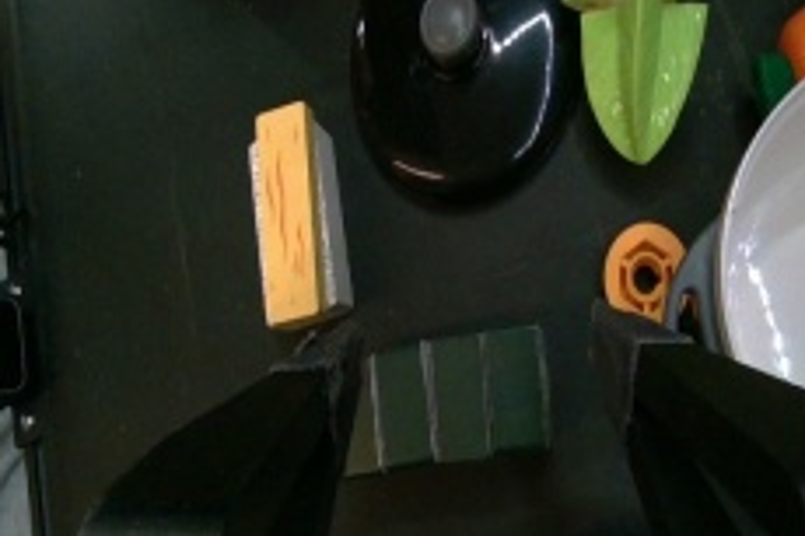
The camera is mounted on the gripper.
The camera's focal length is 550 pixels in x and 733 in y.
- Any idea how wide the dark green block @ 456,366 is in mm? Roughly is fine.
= 20
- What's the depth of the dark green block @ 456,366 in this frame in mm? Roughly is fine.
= 224
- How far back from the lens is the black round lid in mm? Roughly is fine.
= 249
